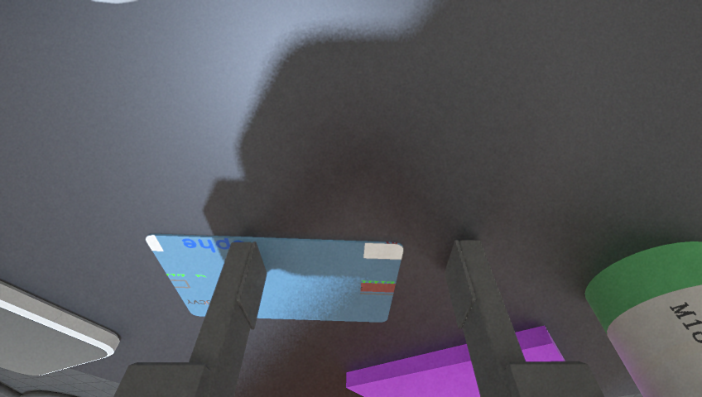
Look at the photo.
### What's the lateral misalignment of the card relative to the jaws in centimetres? Format: JSON Count right as positive.
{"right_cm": -2.4}

### Would you say the tile is less than 4 centimeters from the gripper's fingertips? Format: JSON
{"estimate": false}

